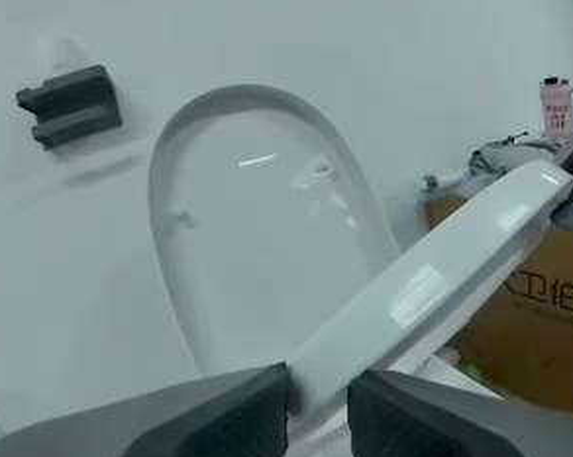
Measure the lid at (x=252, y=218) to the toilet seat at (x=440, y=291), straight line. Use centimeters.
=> 38.7 cm
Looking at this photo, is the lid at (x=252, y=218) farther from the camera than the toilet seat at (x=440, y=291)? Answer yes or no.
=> Yes
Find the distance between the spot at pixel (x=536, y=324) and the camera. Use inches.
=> 22.7 in
